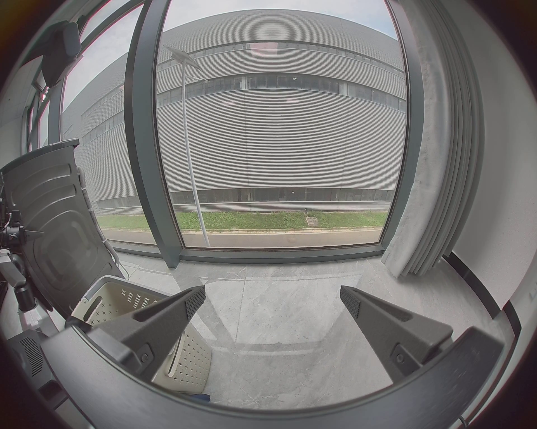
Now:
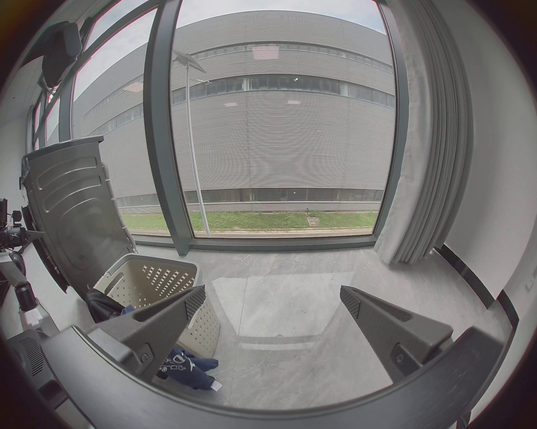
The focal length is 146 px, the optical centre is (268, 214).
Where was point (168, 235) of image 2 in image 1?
[156, 244]
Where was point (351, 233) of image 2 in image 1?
[356, 241]
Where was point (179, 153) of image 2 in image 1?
[168, 155]
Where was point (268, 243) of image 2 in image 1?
[265, 254]
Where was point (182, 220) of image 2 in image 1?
[170, 229]
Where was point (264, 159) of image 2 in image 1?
[261, 161]
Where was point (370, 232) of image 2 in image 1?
[376, 240]
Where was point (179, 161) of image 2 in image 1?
[168, 162]
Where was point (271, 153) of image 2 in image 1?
[268, 153]
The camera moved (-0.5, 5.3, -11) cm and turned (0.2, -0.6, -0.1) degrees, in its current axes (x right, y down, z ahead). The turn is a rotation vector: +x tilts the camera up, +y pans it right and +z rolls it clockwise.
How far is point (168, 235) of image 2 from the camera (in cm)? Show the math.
In image 1: (156, 244)
Lens distortion: too large to triangulate
Depth ≈ 104.8 cm
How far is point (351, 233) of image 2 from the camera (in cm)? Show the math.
In image 1: (356, 241)
Lens distortion: too large to triangulate
Depth ≈ 103.1 cm
